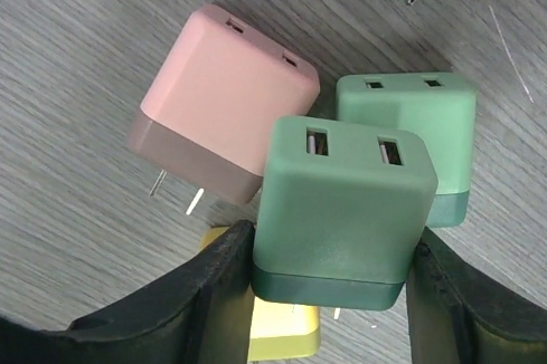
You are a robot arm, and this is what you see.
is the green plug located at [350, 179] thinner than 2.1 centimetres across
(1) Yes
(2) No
2
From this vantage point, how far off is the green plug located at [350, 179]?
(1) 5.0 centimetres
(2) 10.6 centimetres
2
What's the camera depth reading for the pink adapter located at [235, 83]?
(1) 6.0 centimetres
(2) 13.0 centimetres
2
